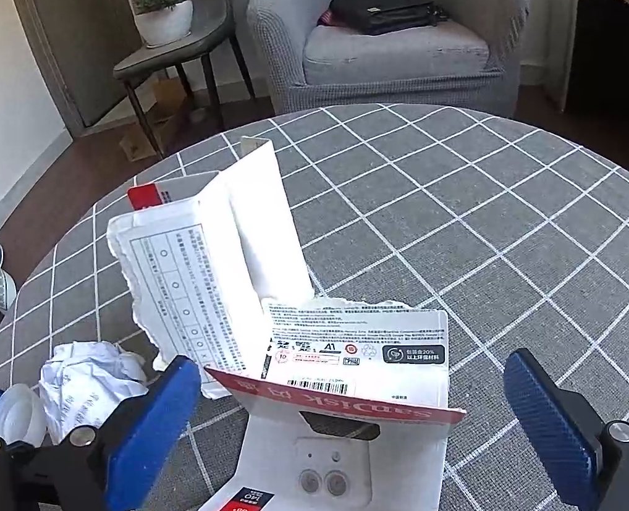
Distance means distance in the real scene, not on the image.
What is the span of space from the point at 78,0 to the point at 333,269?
2671mm

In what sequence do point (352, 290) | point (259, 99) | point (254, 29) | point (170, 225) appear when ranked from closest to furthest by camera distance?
point (170, 225)
point (352, 290)
point (254, 29)
point (259, 99)

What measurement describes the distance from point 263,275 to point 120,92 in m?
2.716

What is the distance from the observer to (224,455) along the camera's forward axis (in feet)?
0.436

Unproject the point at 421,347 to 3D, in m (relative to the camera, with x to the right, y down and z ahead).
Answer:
(0.040, 0.035, 0.136)

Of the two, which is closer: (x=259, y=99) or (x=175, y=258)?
(x=175, y=258)

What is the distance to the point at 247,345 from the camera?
0.422ft

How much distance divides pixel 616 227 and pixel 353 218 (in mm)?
153

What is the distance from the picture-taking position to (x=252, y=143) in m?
0.138

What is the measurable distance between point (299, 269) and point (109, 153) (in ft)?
6.094

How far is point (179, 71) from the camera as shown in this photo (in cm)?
145.7

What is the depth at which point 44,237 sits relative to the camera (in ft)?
4.212

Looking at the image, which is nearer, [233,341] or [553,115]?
[233,341]

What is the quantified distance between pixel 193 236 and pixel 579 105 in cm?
152.9

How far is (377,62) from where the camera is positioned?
2.740ft

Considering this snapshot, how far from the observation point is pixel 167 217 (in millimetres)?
98

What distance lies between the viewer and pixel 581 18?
848 millimetres

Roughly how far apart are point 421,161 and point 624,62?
1375 mm

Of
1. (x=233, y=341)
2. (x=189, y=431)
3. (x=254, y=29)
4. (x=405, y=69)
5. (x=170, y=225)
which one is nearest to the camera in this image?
(x=170, y=225)

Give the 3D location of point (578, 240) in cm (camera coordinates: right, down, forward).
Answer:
(13.6, -0.7, 16.3)

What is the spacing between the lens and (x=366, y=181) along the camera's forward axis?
0.741 ft

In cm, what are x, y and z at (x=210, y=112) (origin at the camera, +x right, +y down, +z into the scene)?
(-48.9, -64.8, 161.6)
